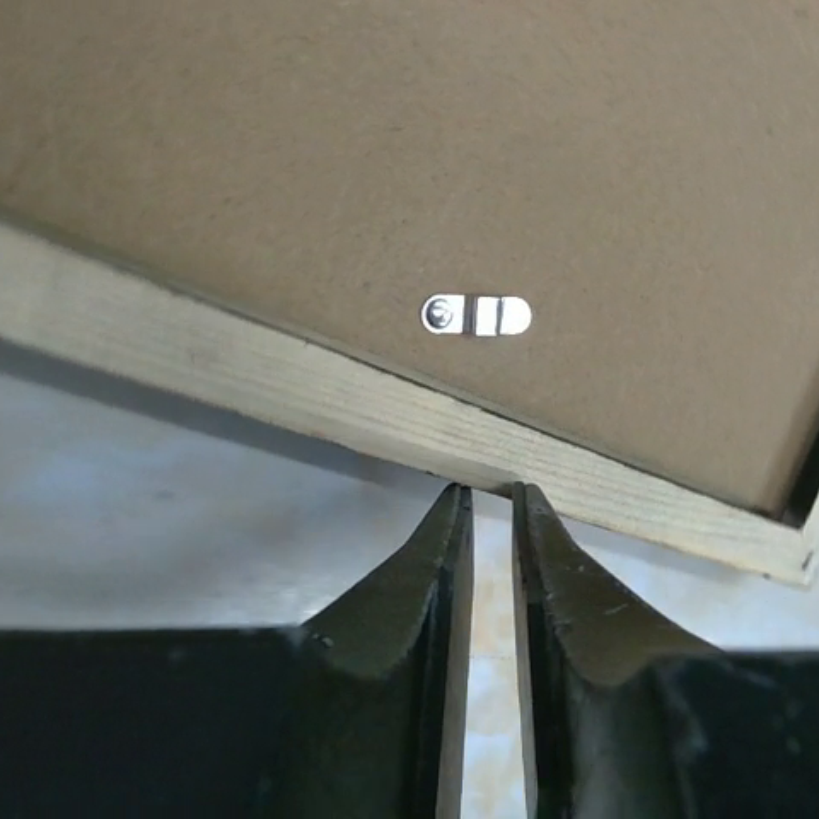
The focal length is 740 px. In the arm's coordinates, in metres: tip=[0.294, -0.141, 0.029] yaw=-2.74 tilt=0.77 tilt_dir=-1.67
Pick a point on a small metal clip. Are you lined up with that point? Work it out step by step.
Small metal clip: at (453, 314)
Going straight down, the gripper lands at: (481, 496)
Gap right in the picture ~ -0.006 m
Gap up in the picture ~ 0.037 m
Picture right, in the arm's axes = (cos(yaw), sin(yaw)) = (cos(-2.74), sin(-2.74)) = (-0.920, -0.391)
Picture up, in the arm's axes = (-sin(yaw), cos(yaw)) = (0.391, -0.920)
Move = gap right * picture right + gap up * picture up = -0.006 * (-0.920, -0.391) + 0.037 * (0.391, -0.920) = (0.020, -0.032) m
New position = tip + move = (0.294, -0.141) + (0.020, -0.032) = (0.314, -0.173) m
Distance to move = sqrt(0.020**2 + (-0.032)**2) = 0.038 m
Lined up (within 0.02 m)? 0.038 >= 0.02, so no
